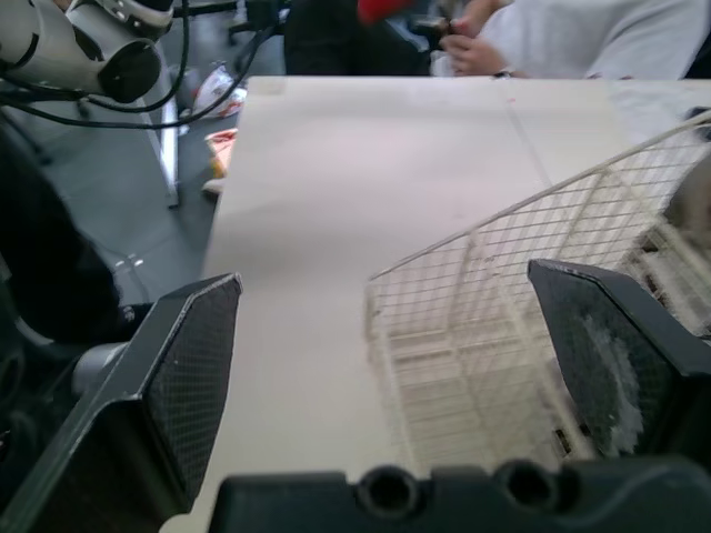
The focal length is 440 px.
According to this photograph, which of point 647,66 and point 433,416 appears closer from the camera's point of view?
point 433,416

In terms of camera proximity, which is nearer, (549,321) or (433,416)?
(549,321)

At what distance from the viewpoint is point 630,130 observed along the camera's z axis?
2.040 feet

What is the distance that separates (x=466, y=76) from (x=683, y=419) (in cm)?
88.3

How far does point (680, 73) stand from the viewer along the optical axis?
802 millimetres

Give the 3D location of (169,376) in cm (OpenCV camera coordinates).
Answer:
(-2.9, 1.7, 6.5)

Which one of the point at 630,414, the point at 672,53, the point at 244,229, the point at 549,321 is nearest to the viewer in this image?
the point at 630,414

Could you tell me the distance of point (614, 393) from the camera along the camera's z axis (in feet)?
0.235

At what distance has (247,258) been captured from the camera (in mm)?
420

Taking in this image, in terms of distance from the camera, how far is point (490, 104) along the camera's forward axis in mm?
641

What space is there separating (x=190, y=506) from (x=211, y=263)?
0.365 m

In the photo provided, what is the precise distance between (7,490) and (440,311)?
1.164 ft

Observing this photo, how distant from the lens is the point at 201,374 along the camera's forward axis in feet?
0.251

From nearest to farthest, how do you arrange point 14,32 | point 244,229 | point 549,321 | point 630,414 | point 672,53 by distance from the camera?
point 630,414 < point 549,321 < point 14,32 < point 244,229 < point 672,53

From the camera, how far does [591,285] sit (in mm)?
78

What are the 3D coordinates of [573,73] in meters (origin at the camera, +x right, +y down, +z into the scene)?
(0.438, -0.389, 0.874)

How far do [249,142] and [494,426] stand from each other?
0.428 m

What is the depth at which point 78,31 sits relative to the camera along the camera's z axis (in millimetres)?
322

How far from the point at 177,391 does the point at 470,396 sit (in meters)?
0.311

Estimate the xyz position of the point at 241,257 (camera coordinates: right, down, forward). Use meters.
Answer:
(-0.114, -0.007, 0.420)

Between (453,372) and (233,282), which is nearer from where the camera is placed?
(233,282)

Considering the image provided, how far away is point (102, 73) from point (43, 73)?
1.74 inches

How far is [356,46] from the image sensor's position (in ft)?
3.456
